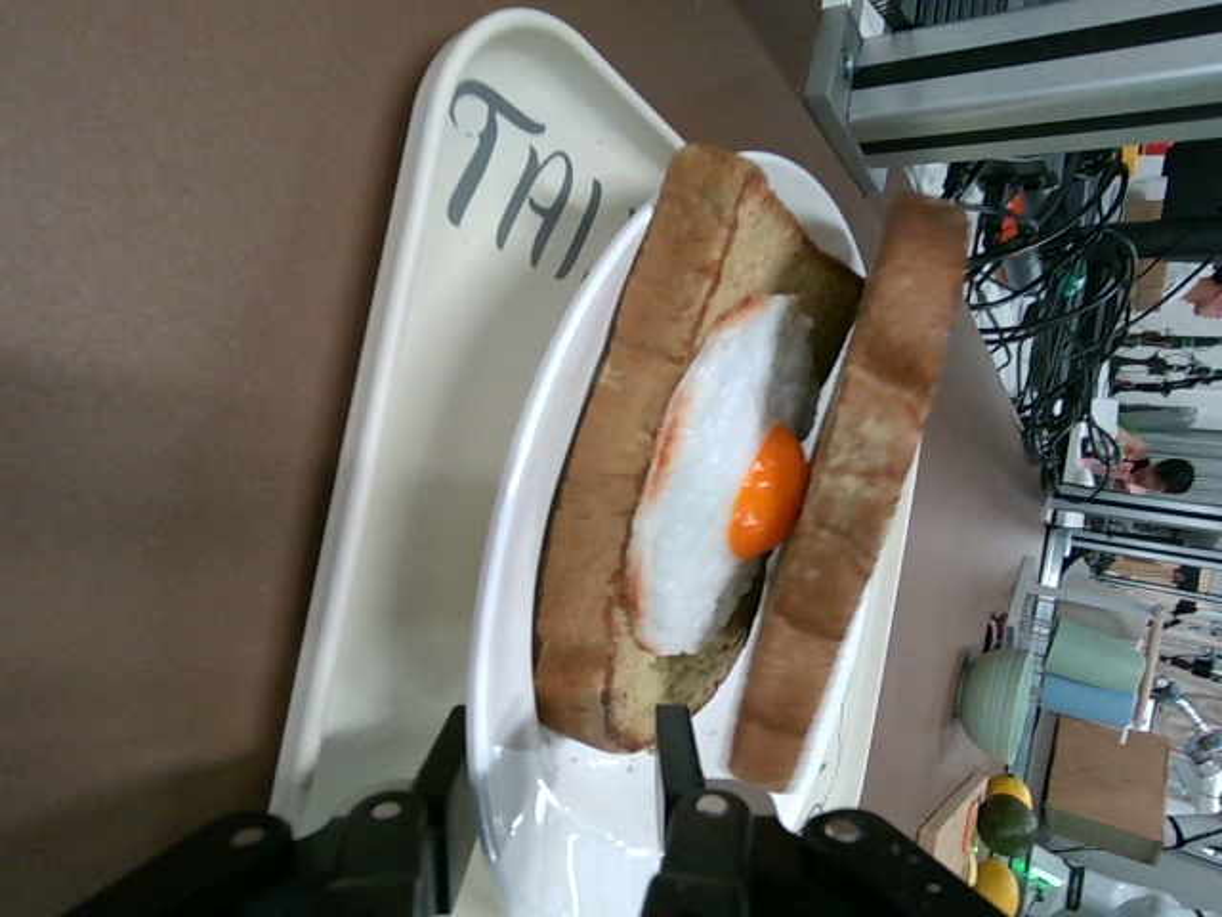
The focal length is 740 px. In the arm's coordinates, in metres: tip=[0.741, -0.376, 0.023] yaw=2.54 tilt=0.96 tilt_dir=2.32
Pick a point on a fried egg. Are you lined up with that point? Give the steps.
Fried egg: at (722, 491)
Going straight down, the gripper lands at: (565, 744)
Error right in the picture ≈ 0.036 m
Error up in the picture ≈ 0.052 m
Picture right, in the arm's axes = (cos(yaw), sin(yaw)) = (cos(2.54), sin(2.54)) = (-0.824, 0.566)
Picture up, in the arm's axes = (-sin(yaw), cos(yaw)) = (-0.566, -0.824)
Move = error right * picture right + error up * picture up = 0.036 * (-0.824, 0.566) + 0.052 * (-0.566, -0.824) = (-0.059, -0.022) m
New position = tip + move = (0.741, -0.376) + (-0.059, -0.022) = (0.682, -0.398) m
Length of the move = sqrt((-0.059)^2 + (-0.022)^2) = 0.063 m
Lined up (within 0.02 m)? 0.063 >= 0.02, so no
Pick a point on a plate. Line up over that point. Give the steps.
Plate: at (569, 839)
Going straight down, the gripper lands at: (565, 744)
Error right in the picture ≈ 0.003 m
Error up in the picture ≈ -0.029 m
Picture right, in the arm's axes = (cos(yaw), sin(yaw)) = (cos(2.54), sin(2.54)) = (-0.824, 0.566)
Picture up, in the arm's axes = (-sin(yaw), cos(yaw)) = (-0.566, -0.824)
Move = error right * picture right + error up * picture up = 0.003 * (-0.824, 0.566) + (-0.029) * (-0.566, -0.824) = (0.014, 0.026) m
New position = tip + move = (0.741, -0.376) + (0.014, 0.026) = (0.755, -0.350) m
Length of the move = sqrt(0.014^2 + 0.026^2) = 0.030 m
Lined up already (within 0.02 m)? 0.030 >= 0.02, so no
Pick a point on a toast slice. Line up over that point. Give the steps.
Toast slice: at (913, 287)
Going straight down, the gripper lands at: (565, 744)
Error right in the picture ≈ 0.057 m
Error up in the picture ≈ 0.096 m
Picture right, in the arm's axes = (cos(yaw), sin(yaw)) = (cos(2.54), sin(2.54)) = (-0.824, 0.566)
Picture up, in the arm's axes = (-sin(yaw), cos(yaw)) = (-0.566, -0.824)
Move = error right * picture right + error up * picture up = 0.057 * (-0.824, 0.566) + 0.096 * (-0.566, -0.824) = (-0.101, -0.047) m
New position = tip + move = (0.741, -0.376) + (-0.101, -0.047) = (0.640, -0.423) m
Length of the move = sqrt((-0.101)^2 + (-0.047)^2) = 0.111 m
Lined up already (within 0.02 m)? 0.111 >= 0.02, so no
